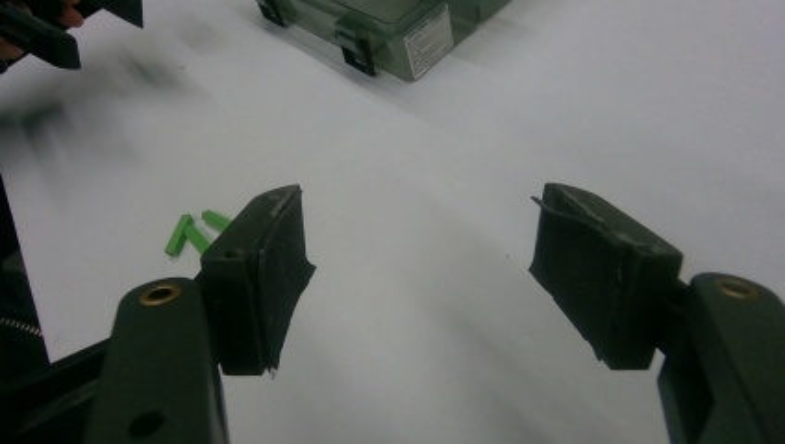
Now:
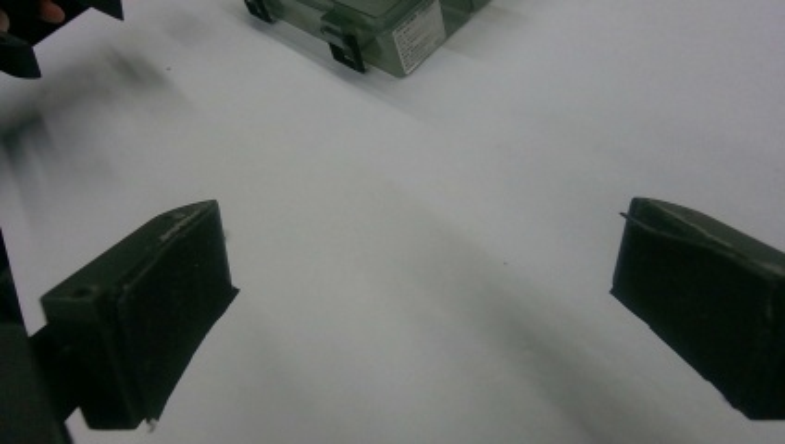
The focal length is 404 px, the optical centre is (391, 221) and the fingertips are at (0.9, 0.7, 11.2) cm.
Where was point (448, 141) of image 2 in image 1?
[454, 142]
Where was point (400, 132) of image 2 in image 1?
[408, 132]
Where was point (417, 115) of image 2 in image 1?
[425, 117]
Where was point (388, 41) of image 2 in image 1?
[399, 47]
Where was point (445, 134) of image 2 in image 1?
[450, 135]
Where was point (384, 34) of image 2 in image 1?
[395, 39]
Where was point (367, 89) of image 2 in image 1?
[377, 92]
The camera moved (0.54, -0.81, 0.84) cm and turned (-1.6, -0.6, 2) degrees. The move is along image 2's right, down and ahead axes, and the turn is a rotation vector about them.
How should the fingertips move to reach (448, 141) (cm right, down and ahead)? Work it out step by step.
Match in image 1: (454, 142)
Lens distortion: small
Without the rotation = (454, 142) rotated by (1.6, 0.6, -2) degrees = (456, 128)
Parallax in y = 128 - 141 = -13 px
Pixels from centre = 128 - 221 = -93 px
Depth = (focal length * move down - pixels from centre * move ahead) / parallax = (404 * (-0.81) - (-93) * 0.84) / (-13) = (-327.24 - (-78.12)) / (-13) = -249.12 / (-13) = 19.2 cm
Right of the camera = (x - centre x) * depth / focal length = (448 - 391) * 19.2 / 404 = 2.7 cm
Down from the camera = (y - centre y) * depth / focal length = (141 - 221) * 19.2 / 404 = -3.8 cm
From the fingertips = (right, down, depth) - fingertips = (2.7, -3.8, 19.2) - (0.9, 0.7, 11.2) = (1.8, -4.5, 8.0) cm
Between the fingers? no
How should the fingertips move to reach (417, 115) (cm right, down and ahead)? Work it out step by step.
Match in image 1: (425, 117)
Lens distortion: small
Without the rotation = (425, 117) rotated by (1.6, 0.6, -2) degrees = (426, 104)
Parallax in y = 104 - 115 = -11 px
Pixels from centre = 104 - 221 = -117 px
Depth = (focal length * move down - pixels from centre * move ahead) / parallax = (404 * (-0.81) - (-117) * 0.84) / (-11) = (-327.24 - (-98.28)) / (-11) = -228.96 / (-11) = 20.8 cm
Right of the camera = (x - centre x) * depth / focal length = (417 - 391) * 20.8 / 404 = 1.3 cm
Down from the camera = (y - centre y) * depth / focal length = (115 - 221) * 20.8 / 404 = -5.5 cm
From the fingertips = (right, down, depth) - fingertips = (1.3, -5.5, 20.8) - (0.9, 0.7, 11.2) = (0.4, -6.2, 9.6) cm
Between the fingers? no
